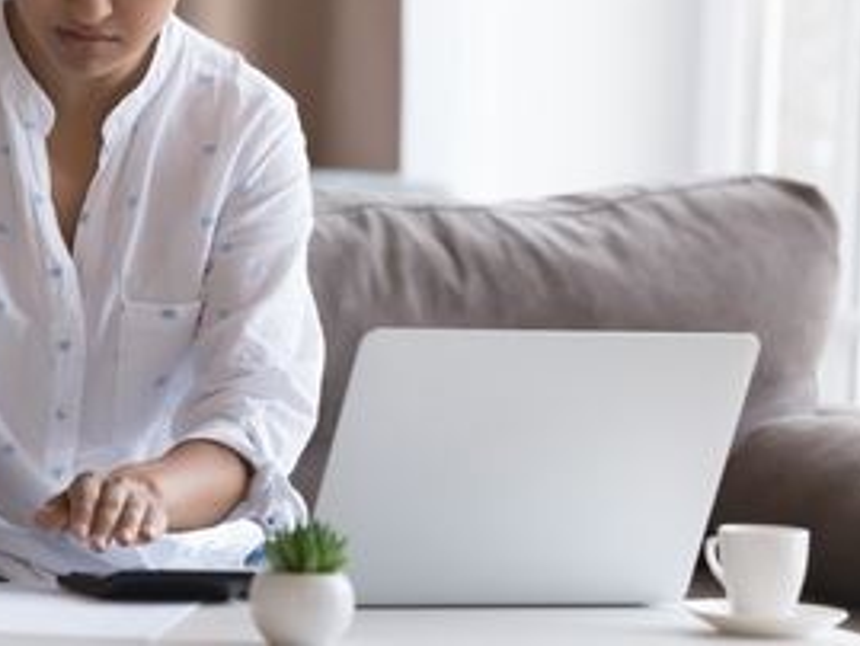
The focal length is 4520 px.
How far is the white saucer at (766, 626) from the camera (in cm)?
326.2
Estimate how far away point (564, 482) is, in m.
3.25
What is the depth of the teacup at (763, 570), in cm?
326.5
